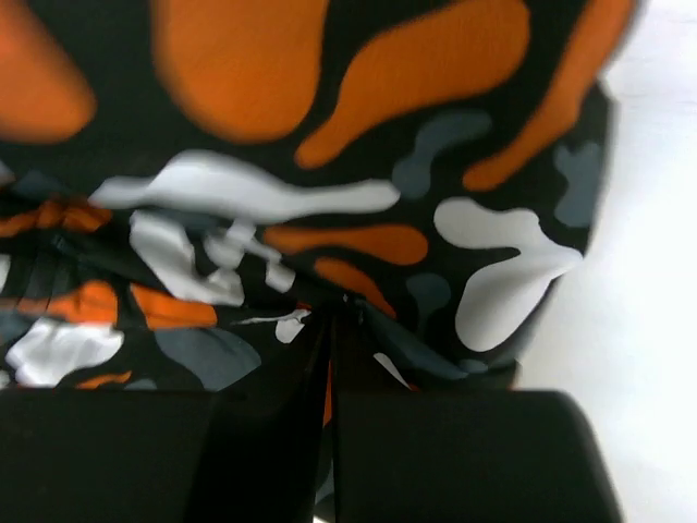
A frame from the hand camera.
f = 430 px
### Out of pixel (338, 264) and pixel (347, 133), which one is the farther away?
Pixel (338, 264) sits farther back.

### I need to know which is nearer the camera, pixel (488, 354) or pixel (51, 94).
That's pixel (51, 94).

### How do pixel (604, 325) and pixel (520, 104) compare, which is closer to the camera?
Pretty sure it's pixel (520, 104).

### What depth would a depth sensor at the camera report for pixel (65, 87)? No need to be exact.
Estimated at 4 in.

